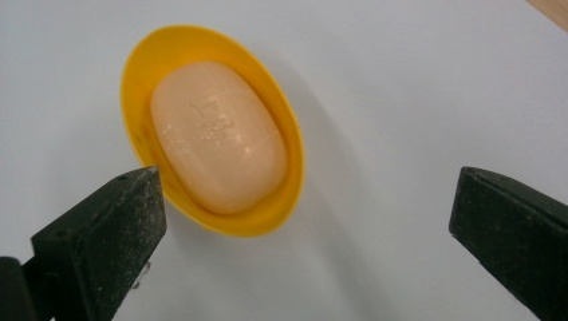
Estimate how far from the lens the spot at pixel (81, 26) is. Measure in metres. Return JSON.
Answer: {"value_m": 0.244}
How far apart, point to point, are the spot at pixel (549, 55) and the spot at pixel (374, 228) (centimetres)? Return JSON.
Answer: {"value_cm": 18.6}
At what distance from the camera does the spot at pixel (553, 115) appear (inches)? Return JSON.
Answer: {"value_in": 7.6}
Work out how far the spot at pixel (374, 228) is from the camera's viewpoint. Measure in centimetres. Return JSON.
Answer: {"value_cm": 17.2}
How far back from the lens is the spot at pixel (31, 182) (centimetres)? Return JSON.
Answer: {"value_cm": 19.4}
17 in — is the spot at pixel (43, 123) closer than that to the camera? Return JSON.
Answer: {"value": true}
